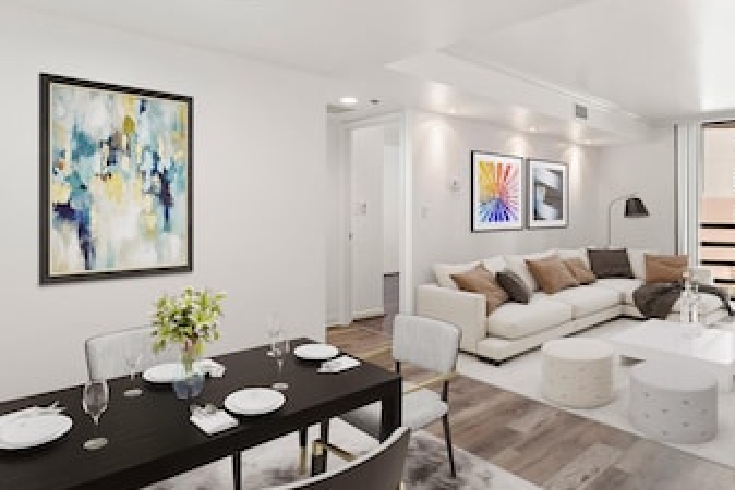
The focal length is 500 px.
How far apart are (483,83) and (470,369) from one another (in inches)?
100

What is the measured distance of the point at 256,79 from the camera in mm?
3512

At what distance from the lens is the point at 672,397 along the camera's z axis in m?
3.07

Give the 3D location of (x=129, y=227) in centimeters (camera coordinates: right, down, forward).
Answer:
(-139, -13, 303)

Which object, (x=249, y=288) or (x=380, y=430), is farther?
(x=249, y=288)

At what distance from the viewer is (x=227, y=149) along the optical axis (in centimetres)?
342

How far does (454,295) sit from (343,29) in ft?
8.68

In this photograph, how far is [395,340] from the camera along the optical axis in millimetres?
3015

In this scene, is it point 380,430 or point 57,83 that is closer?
point 380,430

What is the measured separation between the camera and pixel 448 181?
217 inches

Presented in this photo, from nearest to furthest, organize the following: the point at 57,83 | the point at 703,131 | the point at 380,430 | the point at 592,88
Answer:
the point at 380,430 → the point at 57,83 → the point at 592,88 → the point at 703,131

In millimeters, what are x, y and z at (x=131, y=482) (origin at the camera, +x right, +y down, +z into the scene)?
(-679, 675, 1568)

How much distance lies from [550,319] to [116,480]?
4.17 metres

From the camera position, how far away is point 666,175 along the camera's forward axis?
7001 mm

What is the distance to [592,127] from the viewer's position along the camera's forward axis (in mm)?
6041

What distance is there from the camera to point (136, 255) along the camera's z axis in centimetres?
307

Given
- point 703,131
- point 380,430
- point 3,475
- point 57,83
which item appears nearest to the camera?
point 3,475

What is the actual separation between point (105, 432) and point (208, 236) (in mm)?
1765

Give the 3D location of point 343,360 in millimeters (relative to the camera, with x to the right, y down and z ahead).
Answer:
(-104, 511, 2385)

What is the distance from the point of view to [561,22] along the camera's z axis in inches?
129

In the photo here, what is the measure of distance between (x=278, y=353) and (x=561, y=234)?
5.71 meters

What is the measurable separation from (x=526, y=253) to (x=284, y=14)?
479 cm

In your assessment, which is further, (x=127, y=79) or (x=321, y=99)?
(x=321, y=99)
